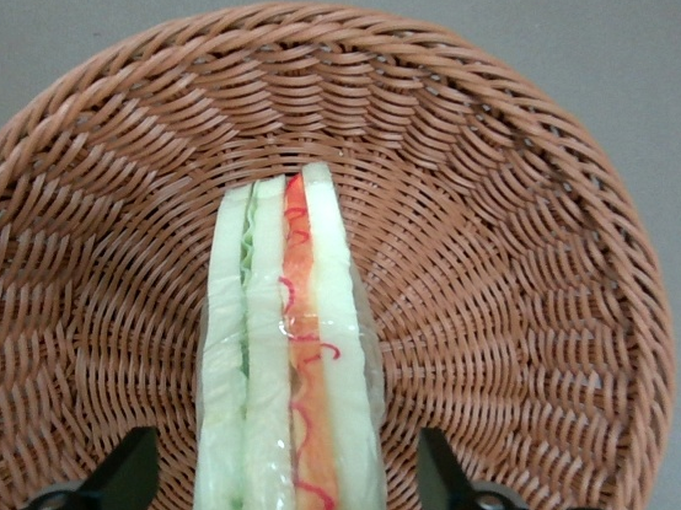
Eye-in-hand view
<question>Is the basket near (x=520, y=231) left or right of the gripper, and by how much?
Options: left 10 centimetres | right 10 centimetres</question>
<answer>right 10 centimetres</answer>
<question>How far ahead of the fingertips is the basket near (x=520, y=231), measured along the gripper's pointing direction? (Unit: cm) Roughly is fine.</question>
<answer>5 centimetres.</answer>
<question>Robot, how far are your fingertips from the sandwich near (x=287, y=391)? (Unit: cm) Roughly is fine.</question>
<answer>4 centimetres.</answer>
<question>In the eye-in-hand camera, how far vertically is the basket near (x=520, y=231) from the gripper's approach line?
Options: down 7 centimetres | up 7 centimetres</question>
<answer>up 7 centimetres</answer>
